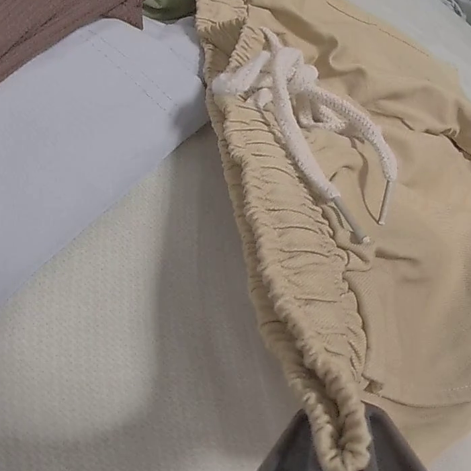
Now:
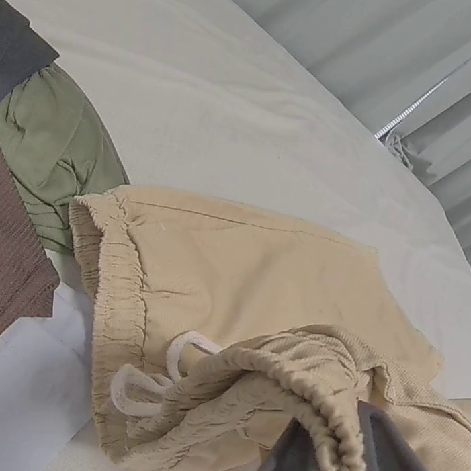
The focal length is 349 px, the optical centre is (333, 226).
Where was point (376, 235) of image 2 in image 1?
[445, 57]
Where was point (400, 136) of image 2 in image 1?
out of view
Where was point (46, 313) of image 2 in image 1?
[136, 25]
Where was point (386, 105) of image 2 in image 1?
out of view
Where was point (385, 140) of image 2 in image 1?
out of view
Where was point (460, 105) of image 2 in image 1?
out of view
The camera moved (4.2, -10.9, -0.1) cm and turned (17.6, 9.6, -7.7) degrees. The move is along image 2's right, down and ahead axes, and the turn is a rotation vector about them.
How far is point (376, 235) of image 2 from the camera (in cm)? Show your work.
In image 1: (445, 57)
Lens distortion: too large to triangulate
Estimated depth ≈ 67.8 cm
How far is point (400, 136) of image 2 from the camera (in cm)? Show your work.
In image 1: out of view, so can't triangulate
Estimated depth ≈ 145.9 cm
